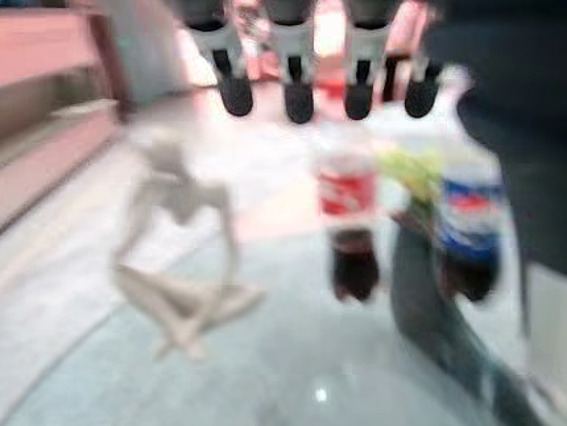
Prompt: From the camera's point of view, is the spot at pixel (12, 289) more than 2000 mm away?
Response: no

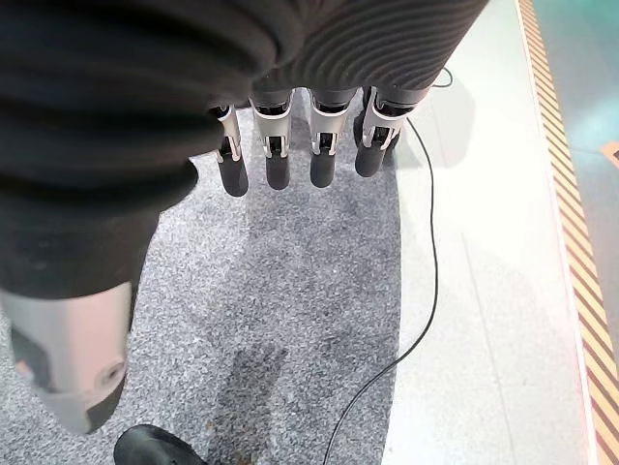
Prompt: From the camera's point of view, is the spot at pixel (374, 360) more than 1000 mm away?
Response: no

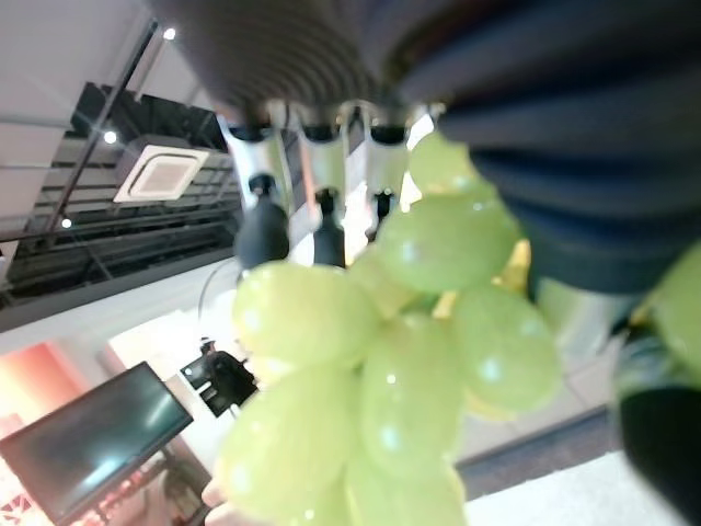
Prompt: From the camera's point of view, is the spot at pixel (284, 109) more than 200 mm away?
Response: no

